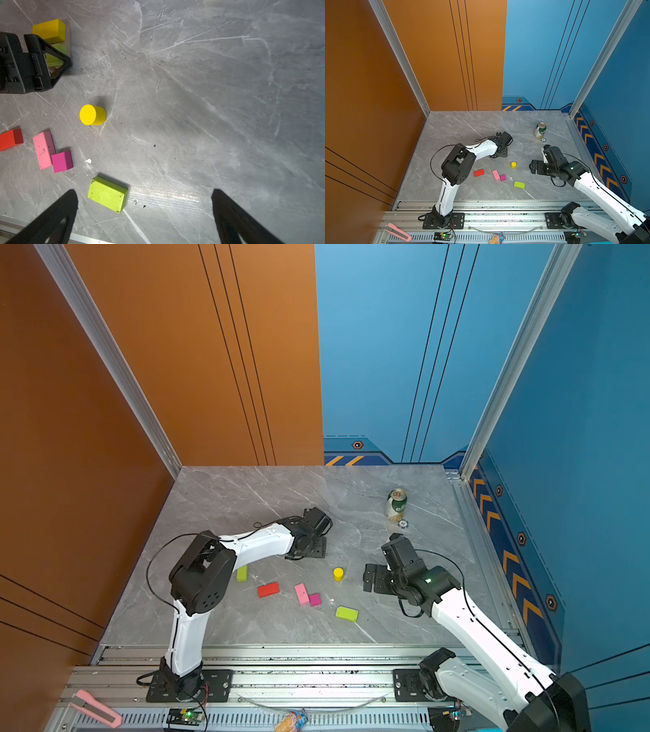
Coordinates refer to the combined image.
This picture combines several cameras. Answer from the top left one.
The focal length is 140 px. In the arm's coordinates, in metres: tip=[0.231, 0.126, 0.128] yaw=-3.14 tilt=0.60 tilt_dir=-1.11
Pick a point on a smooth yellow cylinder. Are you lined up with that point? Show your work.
Smooth yellow cylinder: at (92, 115)
Where the gripper would land, going straight down: (165, 158)
Gap right in the image ≈ -0.104 m
Gap up in the image ≈ 0.062 m
Image right, in the arm's axes = (cos(yaw), sin(yaw)) = (cos(-3.14), sin(-3.14)) = (-1.000, -0.002)
Image up, in the arm's axes = (-sin(yaw), cos(yaw)) = (0.002, -1.000)
Move = gap right · image right + gap up · image up = -0.104 · (-1.000, -0.002) + 0.062 · (0.002, -1.000) = (0.104, -0.062) m
Goal = tip + move = (0.231, 0.126) + (0.104, -0.062) = (0.335, 0.064) m
Length of the move = √(0.104² + (-0.062)²) = 0.121 m
Lined up (within 0.02 m)? 0.121 ≥ 0.02, so no
